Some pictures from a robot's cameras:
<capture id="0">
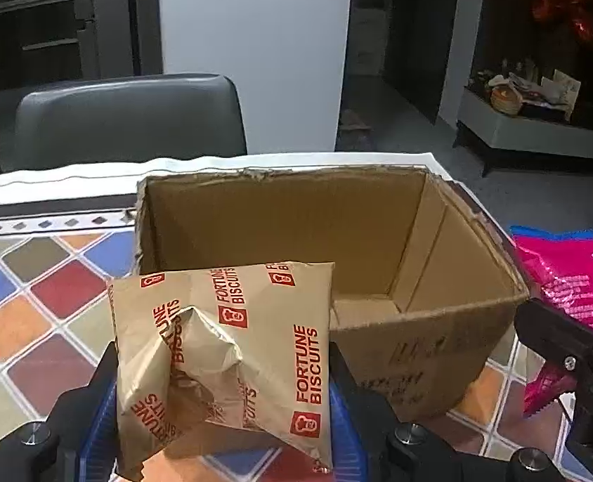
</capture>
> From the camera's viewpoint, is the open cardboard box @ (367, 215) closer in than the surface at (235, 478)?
no
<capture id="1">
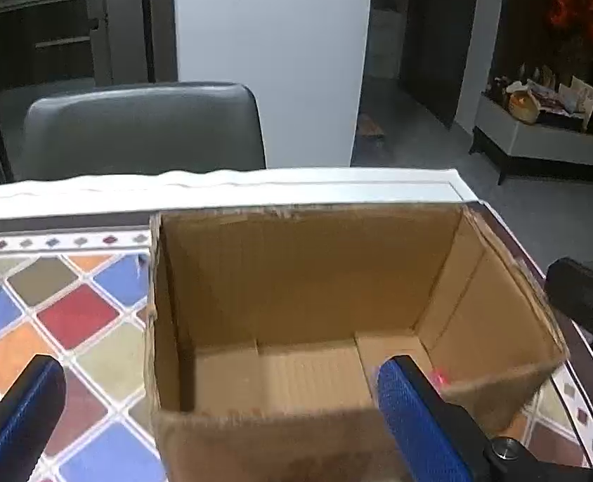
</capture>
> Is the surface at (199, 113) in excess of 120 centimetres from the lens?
no
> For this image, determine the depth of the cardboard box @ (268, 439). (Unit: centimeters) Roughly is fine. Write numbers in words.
eighteen centimetres
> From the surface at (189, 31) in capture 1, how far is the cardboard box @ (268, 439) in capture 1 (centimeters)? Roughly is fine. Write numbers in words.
one hundred twenty-one centimetres
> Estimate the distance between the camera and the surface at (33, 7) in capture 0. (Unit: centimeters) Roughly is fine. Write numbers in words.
two hundred thirty-nine centimetres
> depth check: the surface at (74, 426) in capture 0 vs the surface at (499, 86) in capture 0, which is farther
the surface at (499, 86) in capture 0
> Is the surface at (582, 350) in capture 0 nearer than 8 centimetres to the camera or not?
no
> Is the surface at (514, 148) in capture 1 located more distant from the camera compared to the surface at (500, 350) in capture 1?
yes
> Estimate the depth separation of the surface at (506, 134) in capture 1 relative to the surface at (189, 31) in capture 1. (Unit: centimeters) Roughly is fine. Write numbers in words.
ninety-three centimetres
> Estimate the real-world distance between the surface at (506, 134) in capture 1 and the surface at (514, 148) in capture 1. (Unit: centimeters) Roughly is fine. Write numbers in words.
eight centimetres
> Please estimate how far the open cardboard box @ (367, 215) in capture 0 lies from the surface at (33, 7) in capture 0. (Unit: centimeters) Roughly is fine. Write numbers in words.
three hundred twenty-seven centimetres
